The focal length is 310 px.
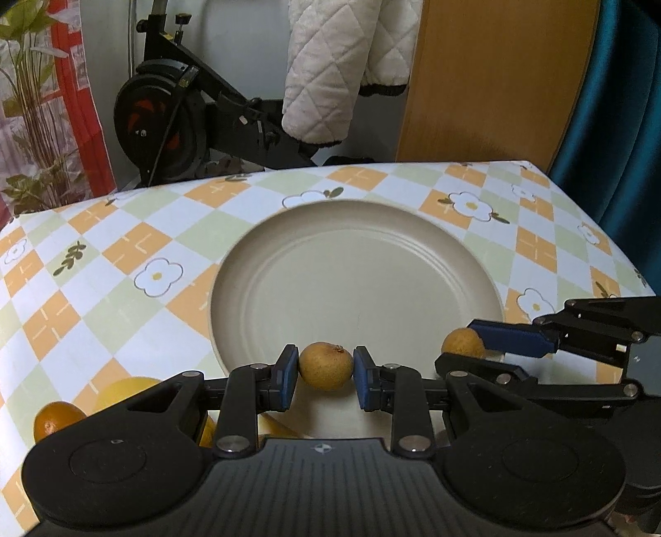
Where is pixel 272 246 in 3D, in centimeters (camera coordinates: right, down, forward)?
(-3.9, -2.5, 23.0)

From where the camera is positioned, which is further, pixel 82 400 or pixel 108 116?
pixel 108 116

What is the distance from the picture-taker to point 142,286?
8.56 inches

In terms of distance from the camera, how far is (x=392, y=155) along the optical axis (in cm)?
112.0

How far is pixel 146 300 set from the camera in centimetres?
20.9

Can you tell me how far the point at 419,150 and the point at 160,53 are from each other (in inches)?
35.39

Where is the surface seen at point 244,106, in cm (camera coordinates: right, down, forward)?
(-19.4, -42.4, 65.4)

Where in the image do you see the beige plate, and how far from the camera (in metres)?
[355,264], 0.235 metres

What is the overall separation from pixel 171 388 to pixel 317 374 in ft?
0.234

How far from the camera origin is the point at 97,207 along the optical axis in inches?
11.34

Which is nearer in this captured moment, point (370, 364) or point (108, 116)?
point (370, 364)

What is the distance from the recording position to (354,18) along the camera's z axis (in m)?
0.445

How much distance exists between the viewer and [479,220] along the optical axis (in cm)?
29.9

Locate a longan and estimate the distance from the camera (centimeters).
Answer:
[326,366], 13.9 centimeters

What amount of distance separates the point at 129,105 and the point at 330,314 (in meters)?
1.191

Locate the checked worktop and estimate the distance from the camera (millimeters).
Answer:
(123,256), 237 millimeters

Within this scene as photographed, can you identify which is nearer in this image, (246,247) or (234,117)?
(246,247)

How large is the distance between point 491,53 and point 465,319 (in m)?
0.465

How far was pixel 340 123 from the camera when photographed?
640 mm

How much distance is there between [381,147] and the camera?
3.631 ft
